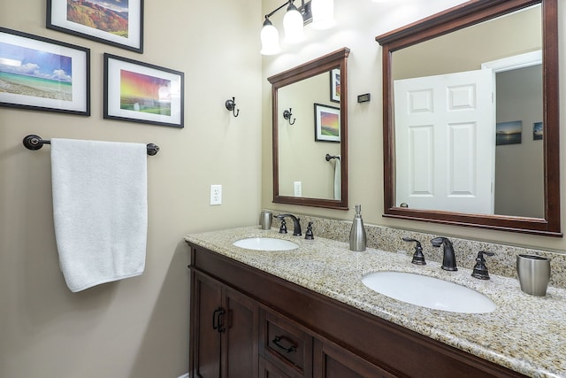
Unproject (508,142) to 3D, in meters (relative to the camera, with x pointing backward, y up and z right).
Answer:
(-1.03, 0.16, 0.79)

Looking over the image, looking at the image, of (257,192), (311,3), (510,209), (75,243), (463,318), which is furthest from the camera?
(257,192)

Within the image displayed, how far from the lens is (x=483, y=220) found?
3.48 ft

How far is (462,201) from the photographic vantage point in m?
1.13

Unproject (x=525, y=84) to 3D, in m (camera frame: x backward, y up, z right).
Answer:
(-0.99, 0.35, 0.82)

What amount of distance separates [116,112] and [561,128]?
178 centimetres

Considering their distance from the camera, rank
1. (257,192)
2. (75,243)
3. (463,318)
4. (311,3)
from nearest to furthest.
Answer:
(463,318) → (75,243) → (311,3) → (257,192)

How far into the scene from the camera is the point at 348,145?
150 centimetres

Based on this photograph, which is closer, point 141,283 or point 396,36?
point 396,36

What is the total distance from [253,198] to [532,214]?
58.0 inches

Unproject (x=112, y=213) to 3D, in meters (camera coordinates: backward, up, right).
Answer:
(-1.34, -0.11, -0.78)

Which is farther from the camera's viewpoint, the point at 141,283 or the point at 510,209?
the point at 141,283

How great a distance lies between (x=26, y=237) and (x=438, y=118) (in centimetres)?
179

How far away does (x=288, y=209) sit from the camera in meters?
1.87

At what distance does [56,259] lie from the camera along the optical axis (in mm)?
1294

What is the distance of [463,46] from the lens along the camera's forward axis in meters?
1.13

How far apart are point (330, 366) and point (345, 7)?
1.60 m

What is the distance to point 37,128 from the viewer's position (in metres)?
1.25

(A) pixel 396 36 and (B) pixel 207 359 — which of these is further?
(B) pixel 207 359

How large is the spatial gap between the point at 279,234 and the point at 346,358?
0.95 meters

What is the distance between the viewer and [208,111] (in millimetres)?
1765

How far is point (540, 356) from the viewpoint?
0.54 meters

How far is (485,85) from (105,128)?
64.4 inches
